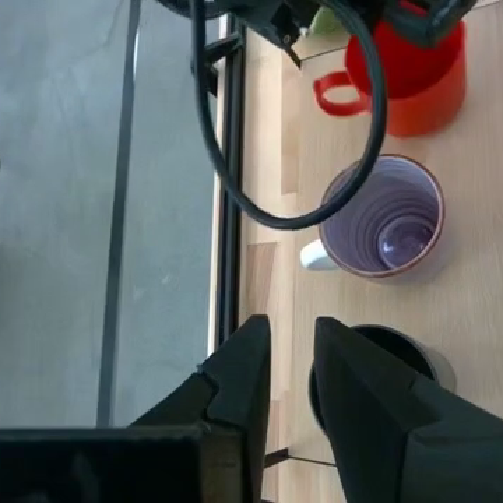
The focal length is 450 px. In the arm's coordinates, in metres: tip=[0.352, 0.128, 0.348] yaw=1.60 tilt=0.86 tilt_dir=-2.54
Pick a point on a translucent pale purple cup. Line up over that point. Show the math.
Translucent pale purple cup: at (379, 238)
Going straight down, the gripper lands at: (479, 394)
Gap right in the picture ≈ -0.050 m
Gap up in the picture ≈ 0.128 m
Picture right, in the arm's axes = (cos(yaw), sin(yaw)) = (cos(1.60), sin(1.60)) = (-0.029, 1.000)
Picture up, in the arm's axes = (-sin(yaw), cos(yaw)) = (-1.000, -0.029)
Move = gap right × picture right + gap up × picture up = -0.050 × (-0.029, 1.000) + 0.128 × (-1.000, -0.029) = (-0.127, -0.054) m
Goal = tip + move = (0.352, 0.128) + (-0.127, -0.054) = (0.225, 0.074) m
Length of the move = √((-0.127)² + (-0.054)²) = 0.138 m
Lined up already (within 0.02 m)? 0.138 ≥ 0.02, so no
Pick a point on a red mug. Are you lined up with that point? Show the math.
Red mug: at (425, 71)
Going straight down, the gripper lands at: (479, 394)
Gap right in the picture ≈ 0.012 m, after correcting for the viewing angle (in raw pixels, the point is left of the landing spot)
Gap up in the picture ≈ 0.251 m
Picture right, in the arm's axes = (cos(yaw), sin(yaw)) = (cos(1.60), sin(1.60)) = (-0.029, 1.000)
Picture up, in the arm's axes = (-sin(yaw), cos(yaw)) = (-1.000, -0.029)
Move = gap right × picture right + gap up × picture up = 0.012 × (-0.029, 1.000) + 0.251 × (-1.000, -0.029) = (-0.251, 0.005) m
Goal = tip + move = (0.352, 0.128) + (-0.251, 0.005) = (0.101, 0.133) m
Length of the move = √((-0.251)² + 0.005²) = 0.251 m
Lined up (within 0.02 m)? 0.251 ≥ 0.02, so no
